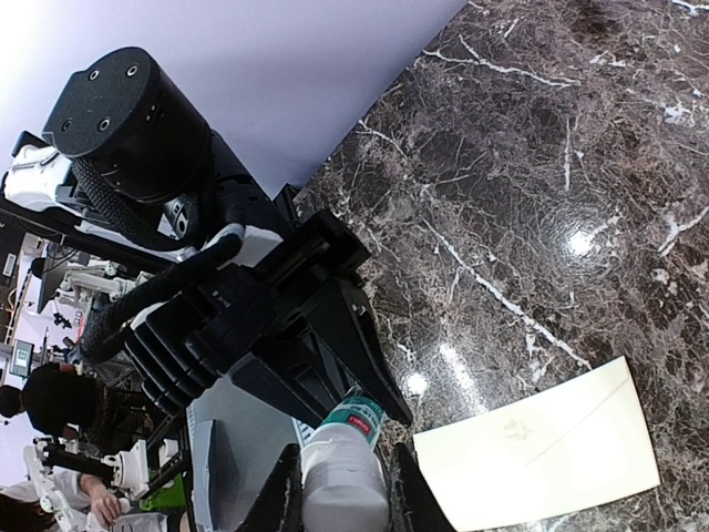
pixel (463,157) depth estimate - 42cm
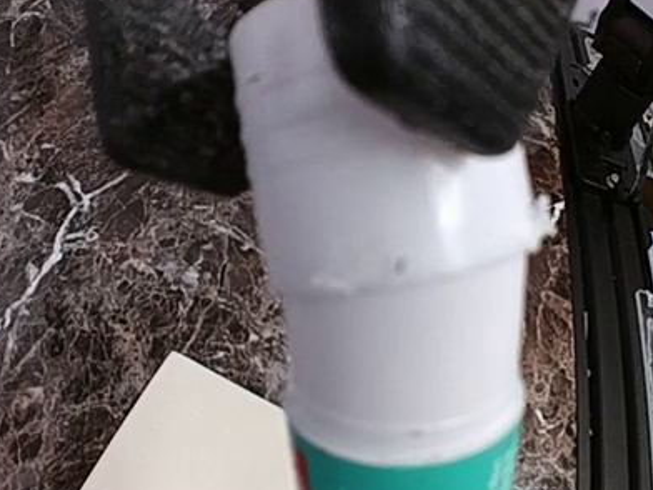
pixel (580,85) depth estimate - 54cm
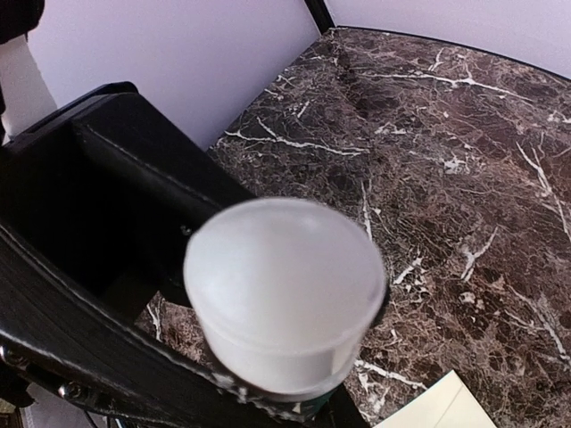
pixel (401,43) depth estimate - 47cm
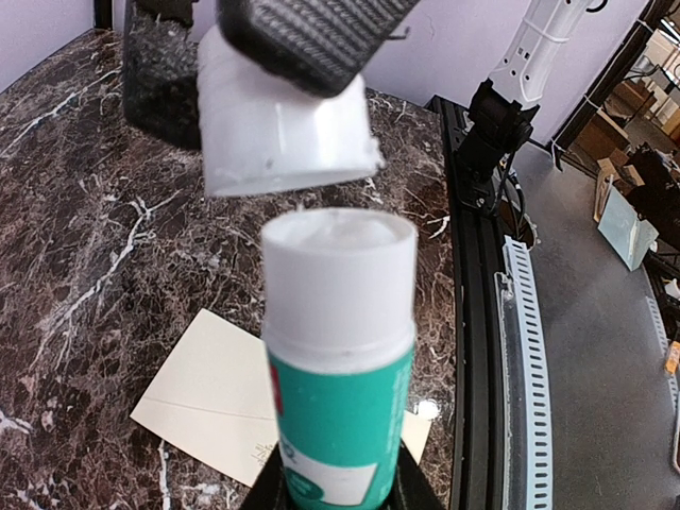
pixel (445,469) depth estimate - 27cm
